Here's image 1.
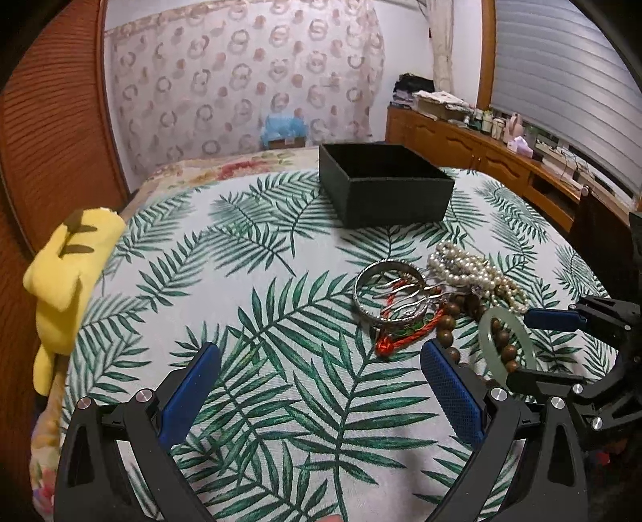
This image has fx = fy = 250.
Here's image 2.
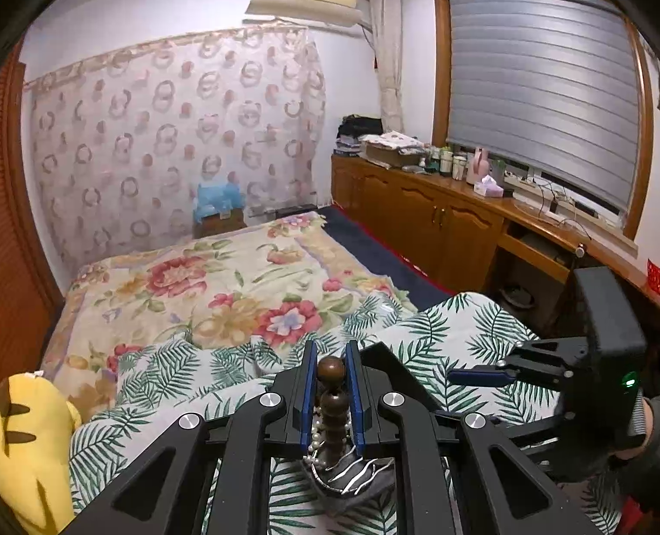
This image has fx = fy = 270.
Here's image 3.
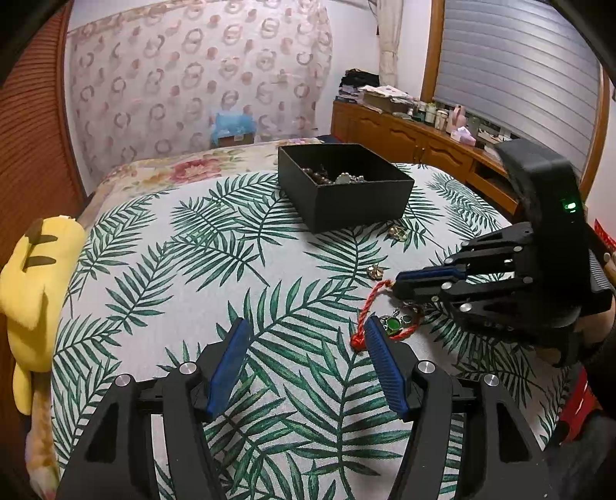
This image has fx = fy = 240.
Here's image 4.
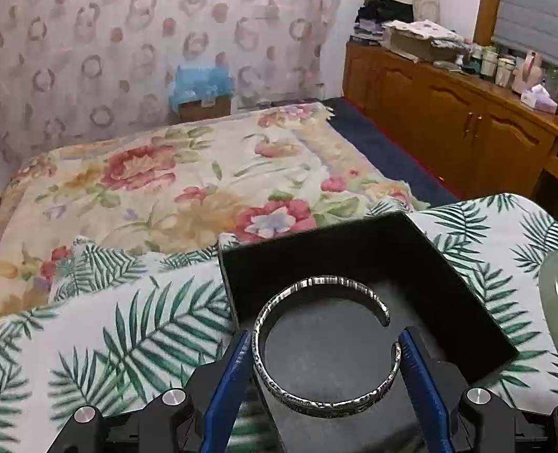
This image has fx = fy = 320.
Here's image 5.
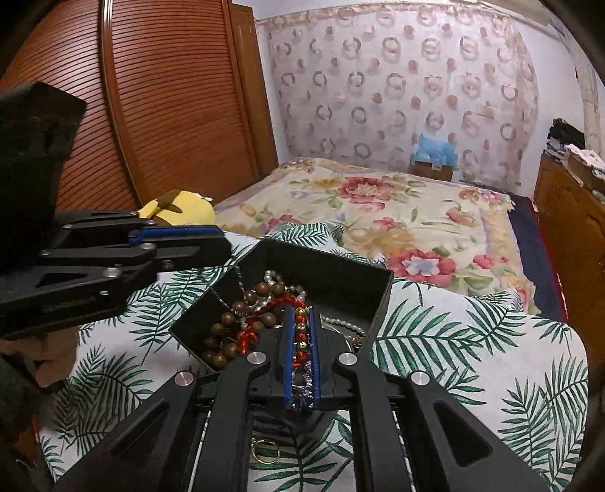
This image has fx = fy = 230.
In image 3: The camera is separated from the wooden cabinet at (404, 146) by 142 cm.
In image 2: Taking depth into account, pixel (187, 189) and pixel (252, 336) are 154 cm apart.
